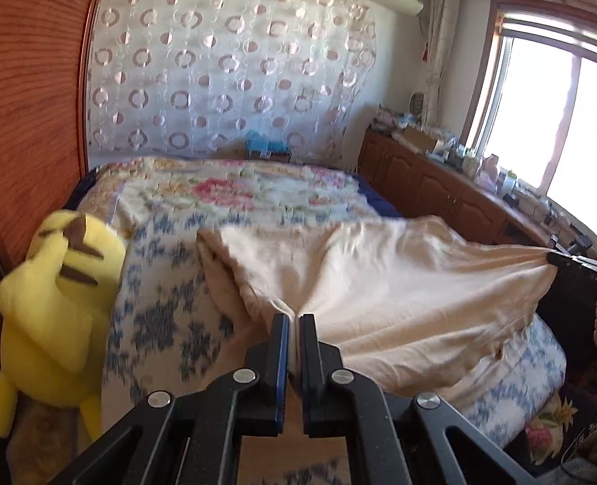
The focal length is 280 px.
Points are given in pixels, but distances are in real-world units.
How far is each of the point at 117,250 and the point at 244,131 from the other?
5.542 ft

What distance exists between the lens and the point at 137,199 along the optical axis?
0.89 metres

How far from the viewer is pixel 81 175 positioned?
0.88 meters

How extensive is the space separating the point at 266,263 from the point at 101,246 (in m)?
0.34

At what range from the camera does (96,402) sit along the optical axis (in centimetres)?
26.7

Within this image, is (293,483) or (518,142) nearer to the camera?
(293,483)

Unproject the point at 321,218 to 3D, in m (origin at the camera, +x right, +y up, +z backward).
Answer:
(0.090, 0.094, -1.058)

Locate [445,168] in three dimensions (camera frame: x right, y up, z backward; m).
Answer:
(0.934, 0.479, -1.541)

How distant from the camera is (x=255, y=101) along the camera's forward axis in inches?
71.68

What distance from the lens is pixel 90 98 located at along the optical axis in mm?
1323

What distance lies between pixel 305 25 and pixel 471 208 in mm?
1679

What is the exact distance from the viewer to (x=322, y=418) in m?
0.07

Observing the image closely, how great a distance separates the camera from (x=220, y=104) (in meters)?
1.75

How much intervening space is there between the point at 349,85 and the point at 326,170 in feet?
2.97

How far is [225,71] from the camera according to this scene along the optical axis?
161.6 cm

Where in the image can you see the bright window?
[569,111]

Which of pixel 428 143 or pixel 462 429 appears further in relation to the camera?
pixel 428 143

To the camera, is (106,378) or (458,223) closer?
(106,378)
